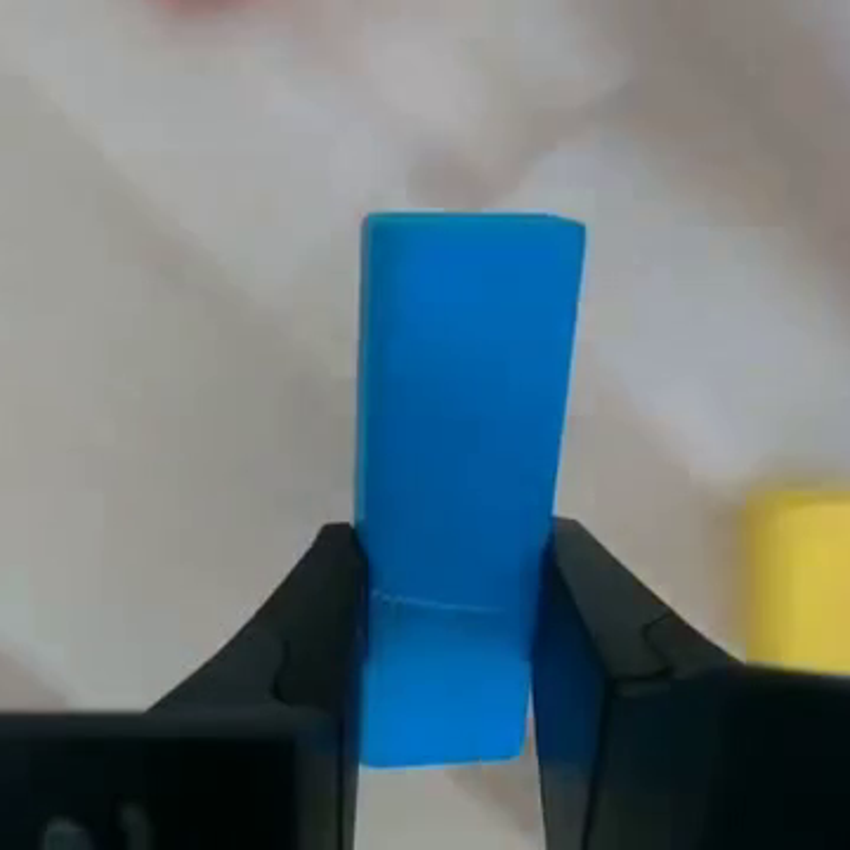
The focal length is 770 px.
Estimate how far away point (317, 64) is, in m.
0.162
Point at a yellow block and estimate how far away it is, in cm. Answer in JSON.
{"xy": [827, 553], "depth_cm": 17.5}
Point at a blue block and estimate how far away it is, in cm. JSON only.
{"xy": [475, 272], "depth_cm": 8.5}
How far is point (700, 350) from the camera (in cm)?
17.5
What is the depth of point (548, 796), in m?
0.074
